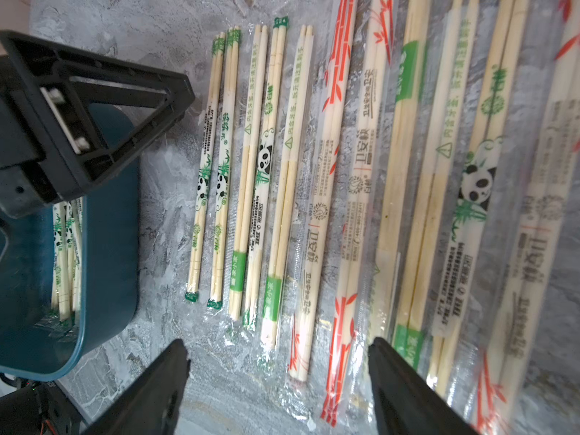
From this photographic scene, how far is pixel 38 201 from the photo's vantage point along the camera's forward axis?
0.353 ft

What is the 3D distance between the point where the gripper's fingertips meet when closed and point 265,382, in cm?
9.7

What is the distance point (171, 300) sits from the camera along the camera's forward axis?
22.2 centimetres

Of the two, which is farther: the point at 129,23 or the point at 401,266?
the point at 129,23

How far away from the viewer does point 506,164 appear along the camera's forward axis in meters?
0.110

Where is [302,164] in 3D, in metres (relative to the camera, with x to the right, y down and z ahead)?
(0.008, -0.033, 0.162)

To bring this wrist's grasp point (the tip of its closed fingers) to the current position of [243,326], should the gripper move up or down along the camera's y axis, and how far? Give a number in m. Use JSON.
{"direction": "down", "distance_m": 0.027}

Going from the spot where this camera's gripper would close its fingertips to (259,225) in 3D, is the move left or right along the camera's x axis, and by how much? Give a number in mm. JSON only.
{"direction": "left", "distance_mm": 19}

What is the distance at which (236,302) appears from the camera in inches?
7.08

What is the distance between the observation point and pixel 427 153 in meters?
0.123

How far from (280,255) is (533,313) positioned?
4.84 inches

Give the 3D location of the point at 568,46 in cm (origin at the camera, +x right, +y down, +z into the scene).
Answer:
(11.0, -6.3, 10.0)

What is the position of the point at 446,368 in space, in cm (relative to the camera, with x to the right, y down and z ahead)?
(7.5, 6.7, 12.0)

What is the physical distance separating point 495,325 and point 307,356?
0.319ft

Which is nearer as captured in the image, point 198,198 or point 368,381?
point 368,381

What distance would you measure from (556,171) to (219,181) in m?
0.185

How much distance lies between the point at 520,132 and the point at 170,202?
243 mm

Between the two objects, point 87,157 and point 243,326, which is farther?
point 243,326

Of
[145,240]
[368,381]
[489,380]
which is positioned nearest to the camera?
[489,380]

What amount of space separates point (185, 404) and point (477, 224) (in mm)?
252

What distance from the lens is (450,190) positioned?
12.0 cm

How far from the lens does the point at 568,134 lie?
100 millimetres

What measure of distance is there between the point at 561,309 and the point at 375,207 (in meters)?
0.083

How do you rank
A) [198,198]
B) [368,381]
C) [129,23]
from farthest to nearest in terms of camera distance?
[129,23] → [198,198] → [368,381]

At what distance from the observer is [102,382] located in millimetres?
279

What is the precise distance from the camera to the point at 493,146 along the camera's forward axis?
111mm

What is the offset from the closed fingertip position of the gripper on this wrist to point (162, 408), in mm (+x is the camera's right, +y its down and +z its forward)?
(-34, 2, -26)
